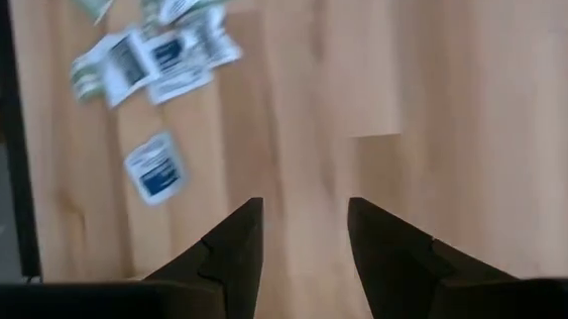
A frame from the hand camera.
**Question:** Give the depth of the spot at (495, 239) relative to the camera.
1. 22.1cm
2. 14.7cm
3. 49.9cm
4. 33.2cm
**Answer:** 1. 22.1cm

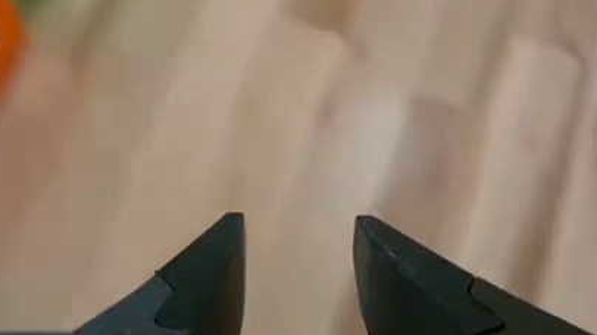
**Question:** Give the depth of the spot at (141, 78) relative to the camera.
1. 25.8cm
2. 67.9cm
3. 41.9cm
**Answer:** 1. 25.8cm

